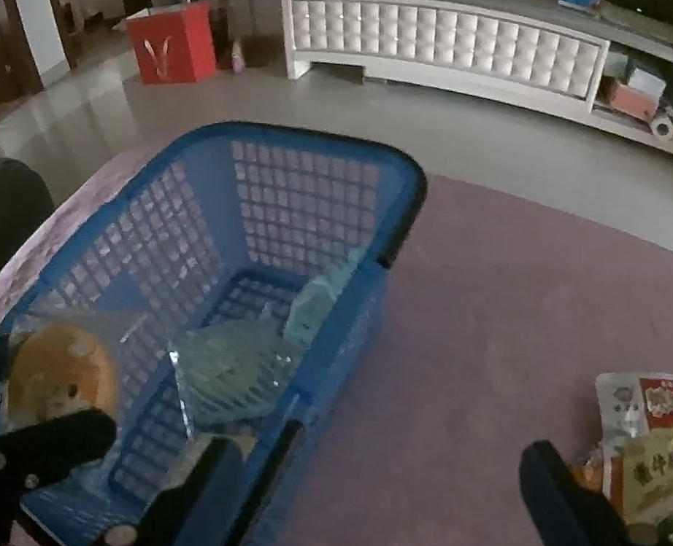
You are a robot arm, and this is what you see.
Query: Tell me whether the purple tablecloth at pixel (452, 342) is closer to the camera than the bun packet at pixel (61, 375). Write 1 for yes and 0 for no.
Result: 0
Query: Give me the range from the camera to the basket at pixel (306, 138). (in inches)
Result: 10.7 in
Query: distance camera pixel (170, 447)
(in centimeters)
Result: 26.6 cm
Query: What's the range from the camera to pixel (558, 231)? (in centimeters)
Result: 38.2 cm
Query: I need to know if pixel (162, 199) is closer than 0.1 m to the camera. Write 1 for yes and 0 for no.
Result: 0
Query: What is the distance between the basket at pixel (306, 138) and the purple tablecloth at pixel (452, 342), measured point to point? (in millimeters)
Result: 173 mm
